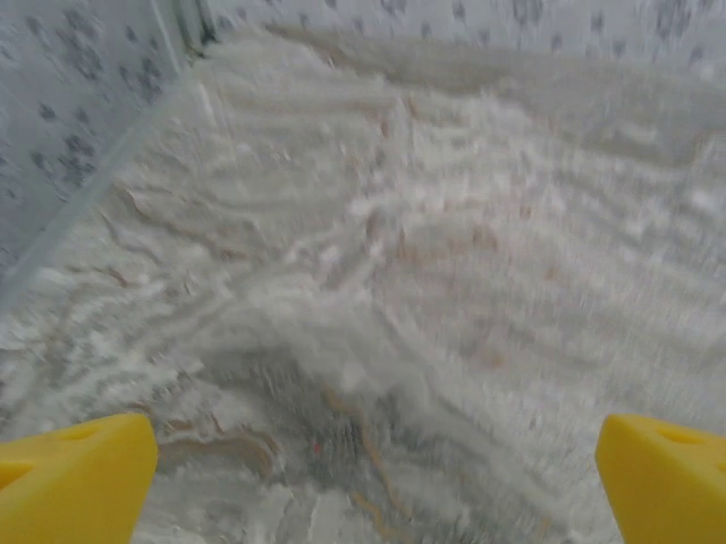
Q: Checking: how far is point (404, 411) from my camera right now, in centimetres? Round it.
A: 19 centimetres
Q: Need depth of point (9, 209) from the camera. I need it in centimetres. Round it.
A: 29 centimetres
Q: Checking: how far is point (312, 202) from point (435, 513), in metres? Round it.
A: 0.18 metres
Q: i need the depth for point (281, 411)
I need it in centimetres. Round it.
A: 19 centimetres
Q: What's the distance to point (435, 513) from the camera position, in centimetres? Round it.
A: 17 centimetres
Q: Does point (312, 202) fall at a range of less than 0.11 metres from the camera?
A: no
